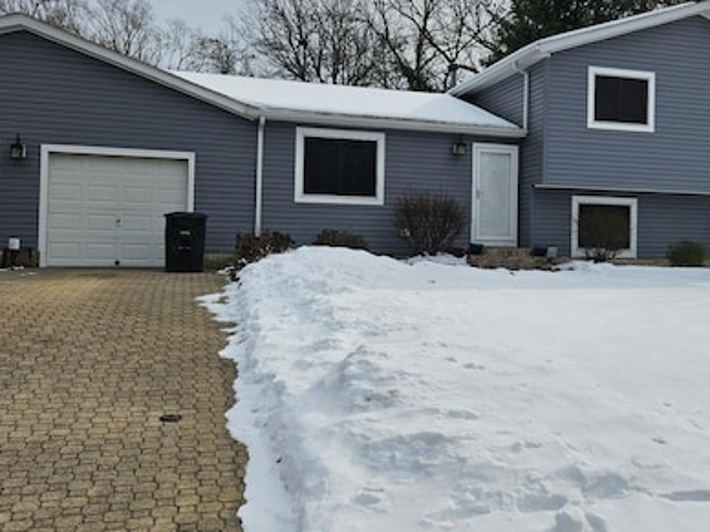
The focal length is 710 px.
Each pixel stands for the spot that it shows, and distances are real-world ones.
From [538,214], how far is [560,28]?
1132 centimetres

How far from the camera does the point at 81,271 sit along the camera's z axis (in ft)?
41.8

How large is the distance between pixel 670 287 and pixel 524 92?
6597 millimetres

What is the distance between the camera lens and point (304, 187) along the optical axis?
14.4 metres

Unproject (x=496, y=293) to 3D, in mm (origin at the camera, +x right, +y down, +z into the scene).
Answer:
(1826, 349, 8952)

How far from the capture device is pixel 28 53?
1335 cm

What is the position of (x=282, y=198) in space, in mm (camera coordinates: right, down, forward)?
(-1407, -1371, 14321)

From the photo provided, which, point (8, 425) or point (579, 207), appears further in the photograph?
point (579, 207)

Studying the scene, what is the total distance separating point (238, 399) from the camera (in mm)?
4988

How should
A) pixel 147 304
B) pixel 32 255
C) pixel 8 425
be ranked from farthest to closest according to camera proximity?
1. pixel 32 255
2. pixel 147 304
3. pixel 8 425

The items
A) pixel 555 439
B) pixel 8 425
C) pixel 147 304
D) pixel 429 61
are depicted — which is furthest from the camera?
pixel 429 61

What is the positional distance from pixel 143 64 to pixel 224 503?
1172cm

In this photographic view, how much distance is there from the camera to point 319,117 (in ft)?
46.4

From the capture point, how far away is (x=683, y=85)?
14.7 meters

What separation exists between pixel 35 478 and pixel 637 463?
114 inches

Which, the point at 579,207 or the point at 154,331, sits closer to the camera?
the point at 154,331

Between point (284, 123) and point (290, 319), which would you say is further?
point (284, 123)

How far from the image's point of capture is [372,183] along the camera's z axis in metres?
14.7

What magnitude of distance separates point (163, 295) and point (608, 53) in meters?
10.6

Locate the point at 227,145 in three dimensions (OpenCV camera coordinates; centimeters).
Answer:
(-245, -238, 1411)

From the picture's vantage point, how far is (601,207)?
1518 cm

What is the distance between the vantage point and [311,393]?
4.46 metres

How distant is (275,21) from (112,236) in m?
18.8
